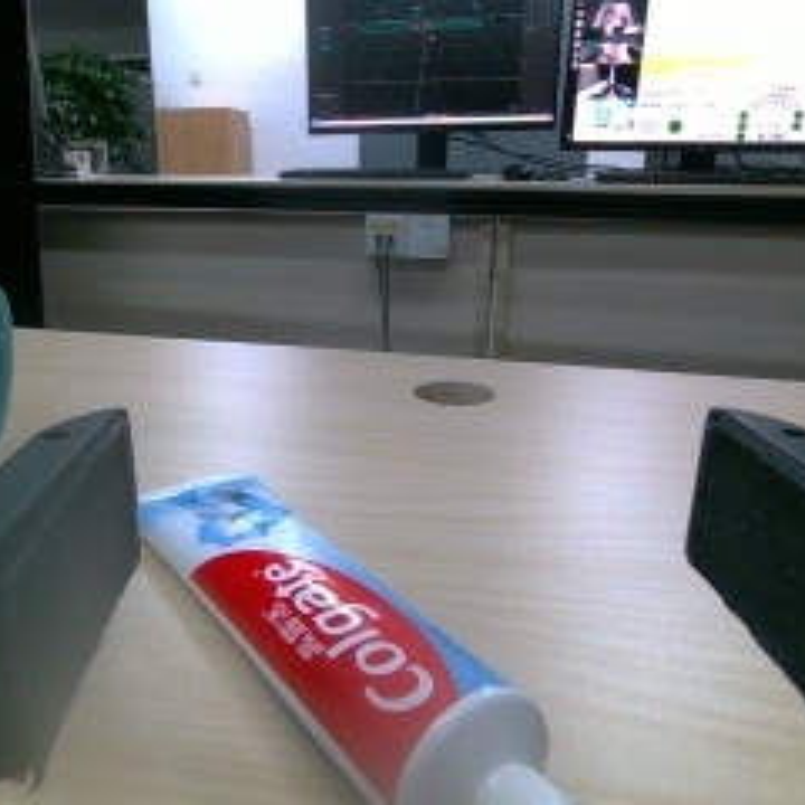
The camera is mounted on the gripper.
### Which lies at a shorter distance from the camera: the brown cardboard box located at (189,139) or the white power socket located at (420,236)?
the white power socket

